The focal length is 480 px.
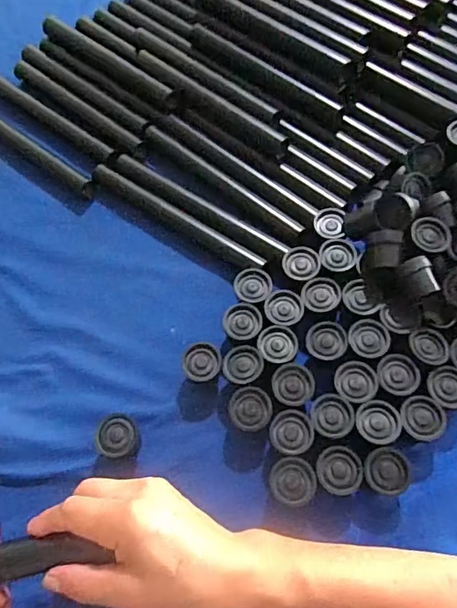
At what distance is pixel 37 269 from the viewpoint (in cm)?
49.9

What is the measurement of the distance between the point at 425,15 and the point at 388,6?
0.04 metres

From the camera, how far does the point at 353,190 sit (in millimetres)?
493

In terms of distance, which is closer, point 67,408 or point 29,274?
point 67,408

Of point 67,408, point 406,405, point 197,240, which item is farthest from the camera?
point 197,240

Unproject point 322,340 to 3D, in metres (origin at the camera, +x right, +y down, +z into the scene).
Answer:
(0.082, 0.032, 0.424)

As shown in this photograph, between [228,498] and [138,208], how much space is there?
303 mm

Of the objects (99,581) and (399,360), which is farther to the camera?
(399,360)

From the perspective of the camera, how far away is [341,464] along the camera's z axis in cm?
38.2

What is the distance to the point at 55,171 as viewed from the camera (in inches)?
20.95

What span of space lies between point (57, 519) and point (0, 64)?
0.59 meters

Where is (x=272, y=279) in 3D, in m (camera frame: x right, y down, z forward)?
(0.041, -0.023, 0.450)

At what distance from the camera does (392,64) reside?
0.53 meters

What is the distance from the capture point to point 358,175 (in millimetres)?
506

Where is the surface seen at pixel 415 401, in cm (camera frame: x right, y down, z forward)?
(15.4, 8.0, 39.7)

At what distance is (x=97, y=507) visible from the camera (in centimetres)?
30.6

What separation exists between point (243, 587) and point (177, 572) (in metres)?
0.04

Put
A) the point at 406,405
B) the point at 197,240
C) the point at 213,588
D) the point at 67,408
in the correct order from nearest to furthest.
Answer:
the point at 213,588
the point at 406,405
the point at 67,408
the point at 197,240

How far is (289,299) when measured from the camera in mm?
442

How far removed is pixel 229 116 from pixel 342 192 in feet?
0.49

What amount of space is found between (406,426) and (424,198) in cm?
20.8

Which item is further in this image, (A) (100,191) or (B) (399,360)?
(A) (100,191)

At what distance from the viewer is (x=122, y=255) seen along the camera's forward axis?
0.50 meters
